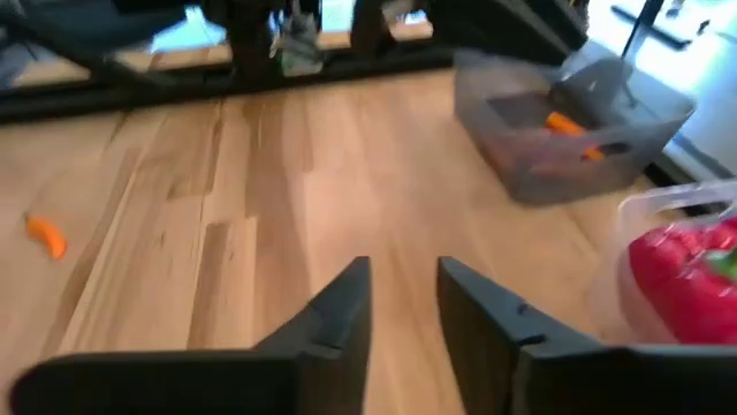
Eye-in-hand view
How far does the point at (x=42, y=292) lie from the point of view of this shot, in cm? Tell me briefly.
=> The estimated depth of the point at (x=42, y=292) from the camera is 29 centimetres.
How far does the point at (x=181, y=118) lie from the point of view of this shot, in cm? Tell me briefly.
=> The estimated depth of the point at (x=181, y=118) from the camera is 45 centimetres.
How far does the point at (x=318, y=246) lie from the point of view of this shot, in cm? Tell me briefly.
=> The estimated depth of the point at (x=318, y=246) from the camera is 31 centimetres.
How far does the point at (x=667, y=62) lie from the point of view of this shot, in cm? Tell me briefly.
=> The estimated depth of the point at (x=667, y=62) from the camera is 231 centimetres.
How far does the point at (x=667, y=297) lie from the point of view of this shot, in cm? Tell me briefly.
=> The estimated depth of the point at (x=667, y=297) from the camera is 19 centimetres.
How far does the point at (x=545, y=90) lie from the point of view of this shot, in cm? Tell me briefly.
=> The estimated depth of the point at (x=545, y=90) from the camera is 46 centimetres.
